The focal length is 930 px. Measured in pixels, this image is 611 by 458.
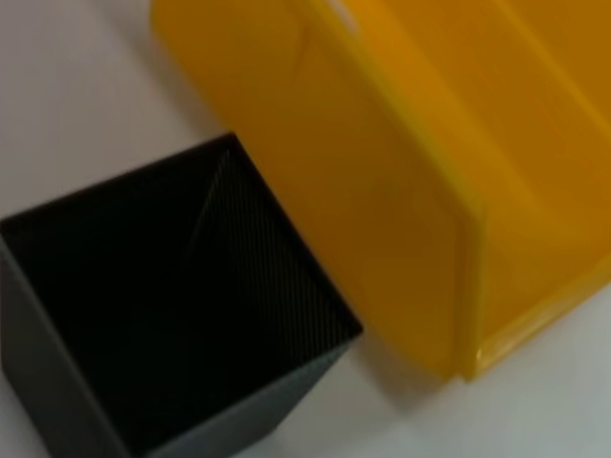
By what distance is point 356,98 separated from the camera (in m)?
0.305

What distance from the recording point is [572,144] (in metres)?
0.406

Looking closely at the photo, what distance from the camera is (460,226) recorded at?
28.5cm

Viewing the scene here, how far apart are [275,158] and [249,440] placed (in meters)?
0.113

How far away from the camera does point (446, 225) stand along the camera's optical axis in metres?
0.291

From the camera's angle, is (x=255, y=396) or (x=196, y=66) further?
(x=196, y=66)

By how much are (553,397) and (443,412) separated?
5.4 centimetres

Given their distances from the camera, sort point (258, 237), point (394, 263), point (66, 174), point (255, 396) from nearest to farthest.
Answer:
point (255, 396)
point (258, 237)
point (394, 263)
point (66, 174)

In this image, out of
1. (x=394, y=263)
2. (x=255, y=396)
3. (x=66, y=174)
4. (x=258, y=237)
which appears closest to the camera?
(x=255, y=396)

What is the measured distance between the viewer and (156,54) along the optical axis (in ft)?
1.383

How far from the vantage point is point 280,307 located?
0.296 metres

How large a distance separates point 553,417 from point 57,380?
0.219 meters

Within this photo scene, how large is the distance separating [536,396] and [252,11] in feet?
0.648

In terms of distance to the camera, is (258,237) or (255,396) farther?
(258,237)

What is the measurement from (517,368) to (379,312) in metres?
0.080

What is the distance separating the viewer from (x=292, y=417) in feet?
1.176

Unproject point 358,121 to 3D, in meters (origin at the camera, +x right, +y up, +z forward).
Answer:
(0.018, 0.036, 0.311)

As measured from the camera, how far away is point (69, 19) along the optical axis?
0.421 metres

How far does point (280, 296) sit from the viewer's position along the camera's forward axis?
0.293m

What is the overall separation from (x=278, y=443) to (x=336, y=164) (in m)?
0.108

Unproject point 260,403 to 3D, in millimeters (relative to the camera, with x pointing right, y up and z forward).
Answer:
(-13, -49, 261)

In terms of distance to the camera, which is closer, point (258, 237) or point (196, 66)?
point (258, 237)

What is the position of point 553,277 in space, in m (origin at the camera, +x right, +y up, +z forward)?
(0.112, -0.022, 0.416)
